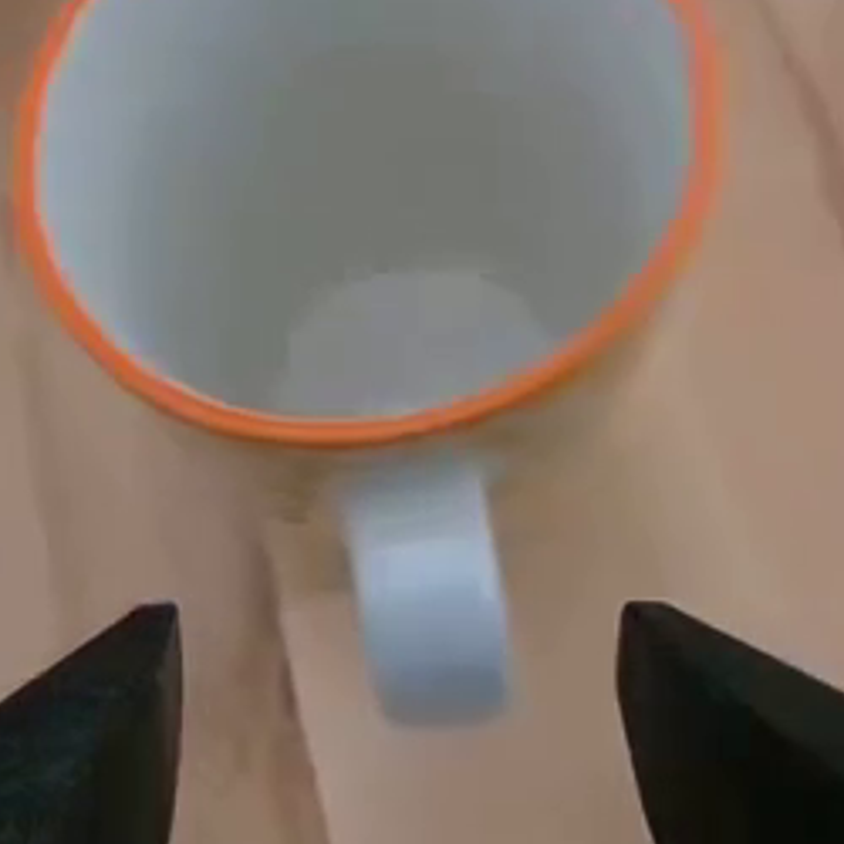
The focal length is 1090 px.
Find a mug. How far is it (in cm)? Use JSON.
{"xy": [366, 48], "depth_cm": 16.3}
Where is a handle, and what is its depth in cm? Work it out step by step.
Position in the image: (410, 501)
Endpoints: (407, 462), (451, 725)
Span in the image = √((451 − 407)² + (725 − 462)²) = 267 px
Actual span ≈ 3.4 cm
Depth = focal length × actual span / span in the image = 1090 × 3.4 / 267 = 13.9 cm
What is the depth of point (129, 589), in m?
0.231
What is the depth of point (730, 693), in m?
0.083
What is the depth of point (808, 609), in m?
0.206
